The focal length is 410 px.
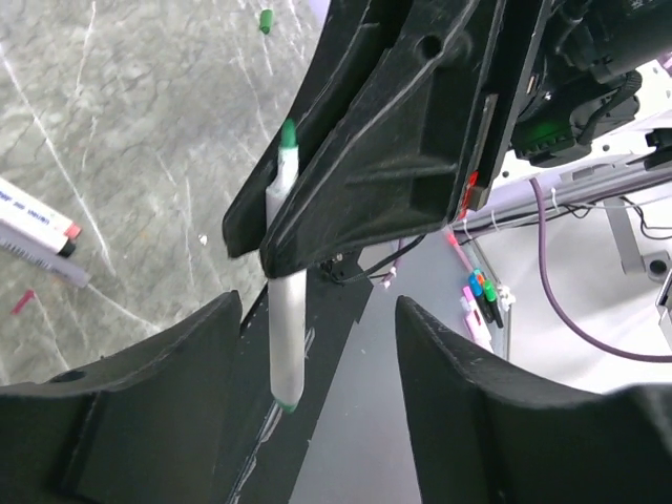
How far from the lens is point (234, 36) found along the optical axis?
0.450 meters

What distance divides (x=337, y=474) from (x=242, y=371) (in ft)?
0.485

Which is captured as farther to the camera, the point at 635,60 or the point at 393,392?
the point at 393,392

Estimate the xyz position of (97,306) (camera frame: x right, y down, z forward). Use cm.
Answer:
(-15.8, 3.4, 27.1)

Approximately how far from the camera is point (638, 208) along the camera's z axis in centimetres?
67.7

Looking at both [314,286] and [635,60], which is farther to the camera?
[314,286]

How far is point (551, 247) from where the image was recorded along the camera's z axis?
0.912m

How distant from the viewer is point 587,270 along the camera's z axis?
0.922 metres

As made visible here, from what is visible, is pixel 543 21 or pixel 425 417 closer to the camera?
pixel 425 417

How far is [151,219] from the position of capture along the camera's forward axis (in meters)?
0.317

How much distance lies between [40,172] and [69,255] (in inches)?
2.30

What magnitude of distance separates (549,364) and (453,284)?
0.612 metres

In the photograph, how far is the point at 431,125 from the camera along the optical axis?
0.467ft

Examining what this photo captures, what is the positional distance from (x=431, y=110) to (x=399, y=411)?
0.434 meters

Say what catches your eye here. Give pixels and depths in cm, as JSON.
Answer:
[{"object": "small green cap", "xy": [266, 19], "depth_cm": 49.8}]

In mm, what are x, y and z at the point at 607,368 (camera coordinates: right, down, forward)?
(740, 307, 1103)

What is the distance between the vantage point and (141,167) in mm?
322

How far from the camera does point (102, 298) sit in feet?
0.899
